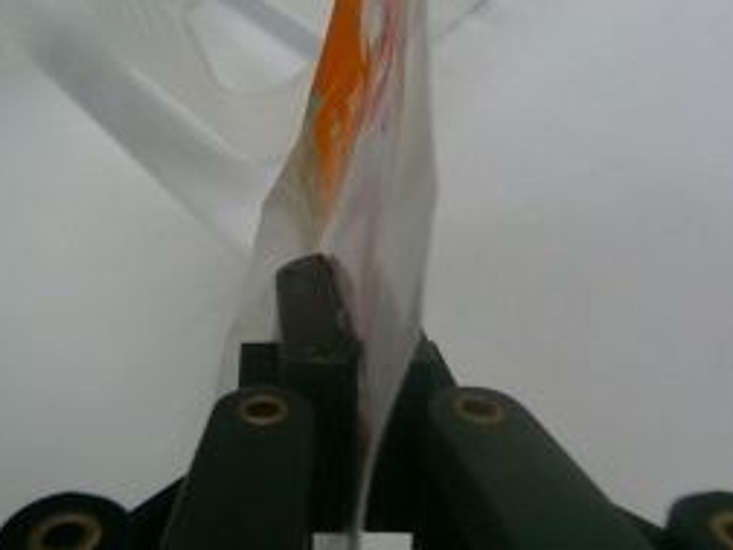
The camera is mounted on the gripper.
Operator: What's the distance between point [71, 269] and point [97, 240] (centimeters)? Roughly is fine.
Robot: Between point [71, 269] and point [97, 240], the distance is 2 cm.
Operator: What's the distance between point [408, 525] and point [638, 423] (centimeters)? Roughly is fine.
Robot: Between point [408, 525] and point [638, 423], the distance is 18 cm.
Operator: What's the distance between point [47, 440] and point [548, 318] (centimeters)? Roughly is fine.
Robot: Between point [47, 440] and point [548, 318], the distance is 20 cm.
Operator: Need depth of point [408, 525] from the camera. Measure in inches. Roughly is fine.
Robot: Point [408, 525] is at a depth of 3 in.
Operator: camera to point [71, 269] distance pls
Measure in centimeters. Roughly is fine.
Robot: In camera coordinates, point [71, 269] has a depth of 26 cm.
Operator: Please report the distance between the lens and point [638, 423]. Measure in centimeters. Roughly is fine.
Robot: The camera is separated from point [638, 423] by 23 cm.
